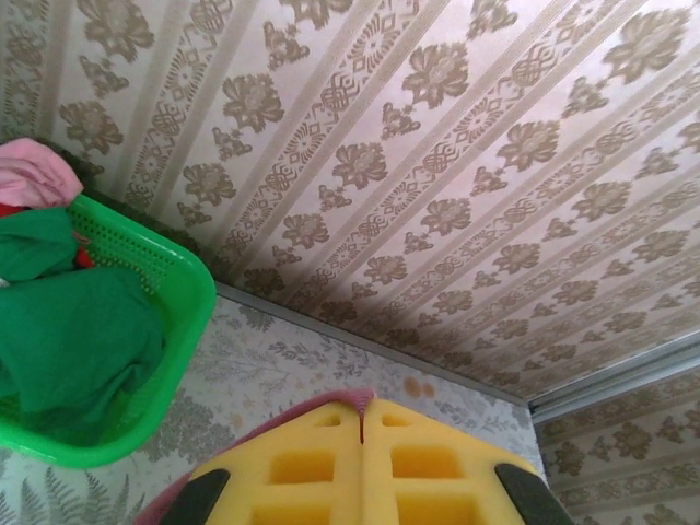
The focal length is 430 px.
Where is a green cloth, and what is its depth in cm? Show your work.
Pixel: (37, 241)
Edges: (28, 210), (42, 275)
Apparent size = √((42 − 28)² + (275 − 210)²) = 66 px
True size ≈ 6.3 cm
Distance from the camera = focal length × true size / apparent size = 430 × 6.3 / 66 = 41.0 cm
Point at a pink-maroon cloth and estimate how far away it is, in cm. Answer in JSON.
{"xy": [358, 398], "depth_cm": 8.7}
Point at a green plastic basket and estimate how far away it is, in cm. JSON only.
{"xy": [178, 283], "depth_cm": 54.5}
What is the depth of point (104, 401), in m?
0.443
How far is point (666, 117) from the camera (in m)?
0.452
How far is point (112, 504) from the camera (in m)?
0.437
